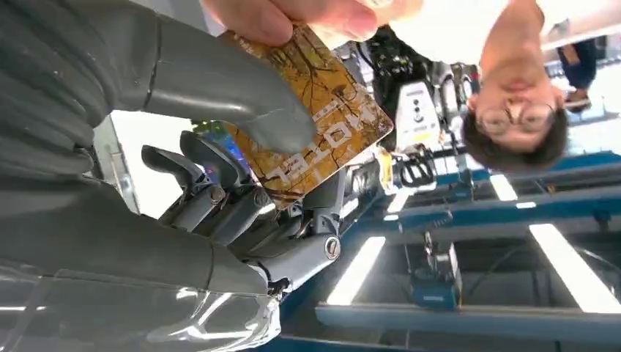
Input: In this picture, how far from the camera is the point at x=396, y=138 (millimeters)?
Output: 1864 mm
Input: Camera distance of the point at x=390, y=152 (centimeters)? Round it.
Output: 192 cm
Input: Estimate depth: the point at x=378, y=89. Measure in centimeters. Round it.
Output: 196 cm
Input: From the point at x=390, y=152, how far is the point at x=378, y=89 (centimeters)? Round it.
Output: 40 cm
